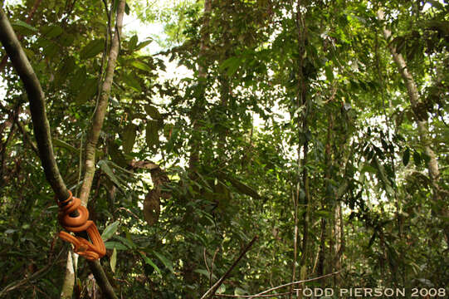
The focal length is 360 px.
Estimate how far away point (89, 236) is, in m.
1.19
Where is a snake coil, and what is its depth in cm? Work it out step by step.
Pixel: (79, 227)
Edge pixels: (64, 200), (97, 258)
Span in pixels = sqrt((97 - 64)**2 + (258 - 200)**2) = 67 px
True span ~ 21.7 cm
Distance = focal length * true span / span in pixels = 360 * 21.7 / 67 = 116.6 cm
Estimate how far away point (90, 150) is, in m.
1.49
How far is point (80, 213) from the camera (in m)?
1.17
